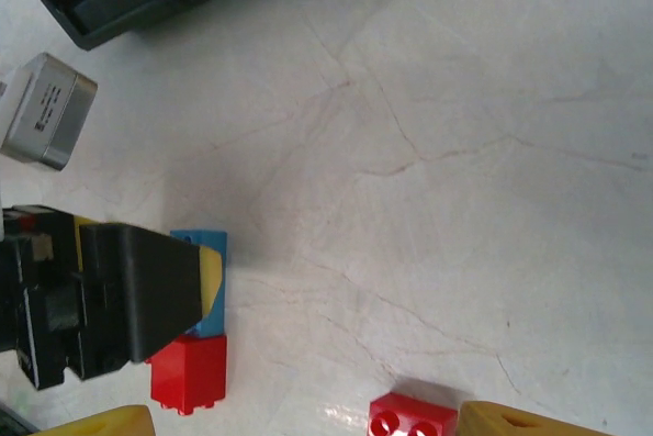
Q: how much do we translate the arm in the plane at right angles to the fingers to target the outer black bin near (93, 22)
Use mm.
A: 143 left / 92 up
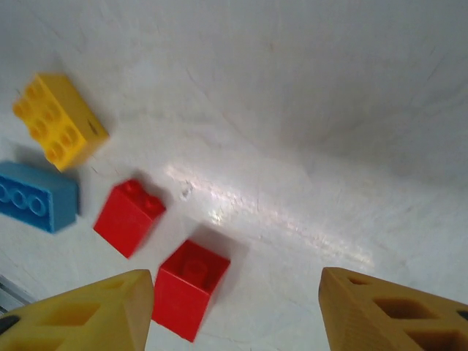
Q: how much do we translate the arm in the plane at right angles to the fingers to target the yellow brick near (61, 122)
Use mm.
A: 98 left / 29 up
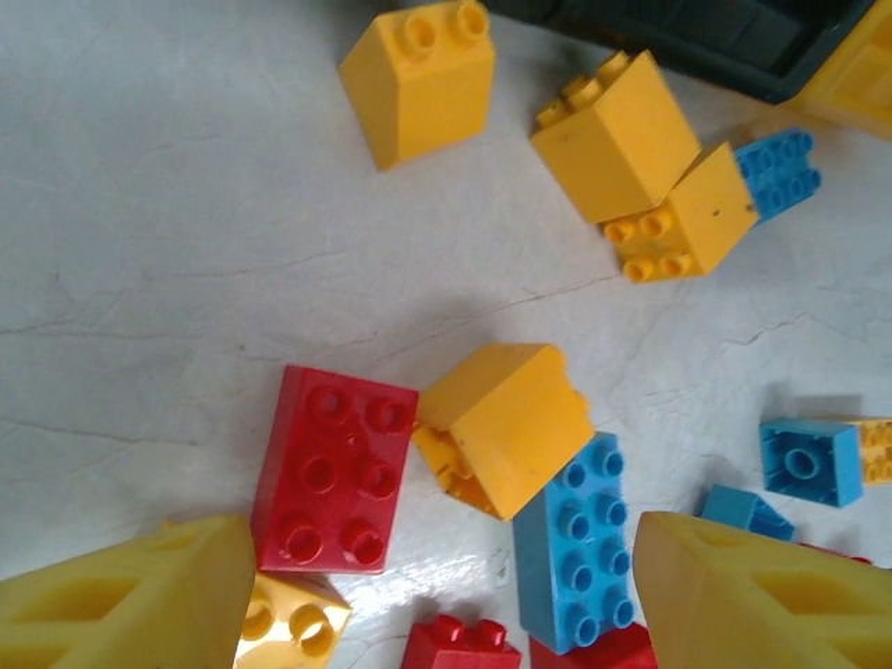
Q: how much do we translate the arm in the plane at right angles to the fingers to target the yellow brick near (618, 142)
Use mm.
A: 54 right / 53 up
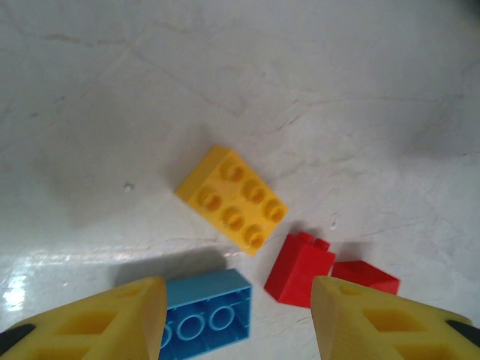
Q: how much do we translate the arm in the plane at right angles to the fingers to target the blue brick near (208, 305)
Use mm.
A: 14 left / 44 down
